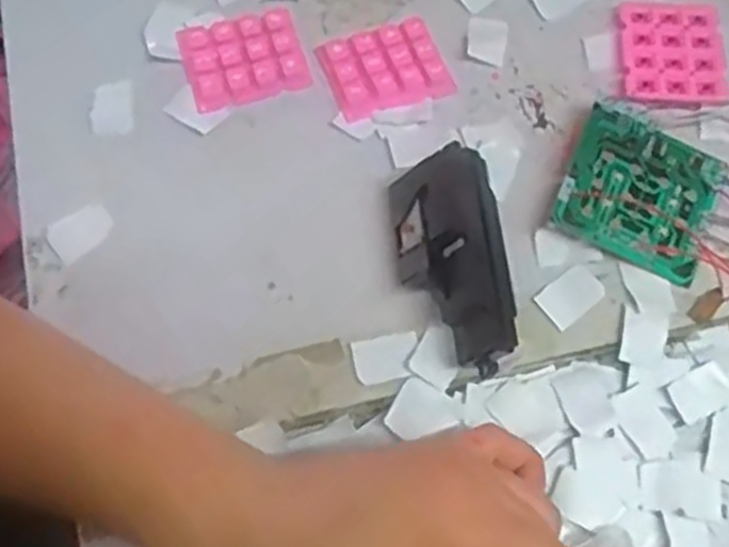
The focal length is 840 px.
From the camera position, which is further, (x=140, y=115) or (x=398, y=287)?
(x=140, y=115)

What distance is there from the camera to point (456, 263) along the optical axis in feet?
1.18

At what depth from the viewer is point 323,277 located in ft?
1.27

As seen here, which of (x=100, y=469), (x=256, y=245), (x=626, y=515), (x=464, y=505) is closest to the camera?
(x=464, y=505)

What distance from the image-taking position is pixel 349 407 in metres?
0.37

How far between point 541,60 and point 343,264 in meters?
0.15

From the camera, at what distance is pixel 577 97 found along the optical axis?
0.42 m

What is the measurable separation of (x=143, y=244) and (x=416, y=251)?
0.13 metres

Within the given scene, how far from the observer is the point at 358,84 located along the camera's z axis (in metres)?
0.41

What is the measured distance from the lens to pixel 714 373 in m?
0.37

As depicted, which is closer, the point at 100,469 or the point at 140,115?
the point at 100,469

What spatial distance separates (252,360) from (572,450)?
0.14 m

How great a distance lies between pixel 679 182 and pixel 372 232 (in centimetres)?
14.7

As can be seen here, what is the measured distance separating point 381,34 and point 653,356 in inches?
8.17

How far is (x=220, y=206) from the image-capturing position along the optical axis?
1.326 feet

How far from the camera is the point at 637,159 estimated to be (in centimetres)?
39.4

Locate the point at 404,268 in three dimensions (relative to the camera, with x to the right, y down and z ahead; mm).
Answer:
(18, -2, 372)

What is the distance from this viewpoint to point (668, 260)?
15.10 inches

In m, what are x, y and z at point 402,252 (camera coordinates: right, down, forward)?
(0.017, -0.010, 0.376)

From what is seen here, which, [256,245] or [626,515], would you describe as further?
[256,245]

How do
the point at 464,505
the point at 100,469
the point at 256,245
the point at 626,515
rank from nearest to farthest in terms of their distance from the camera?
the point at 464,505, the point at 100,469, the point at 626,515, the point at 256,245

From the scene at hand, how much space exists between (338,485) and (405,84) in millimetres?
218

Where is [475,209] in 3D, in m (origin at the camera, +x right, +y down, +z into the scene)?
(0.048, -0.027, 0.359)
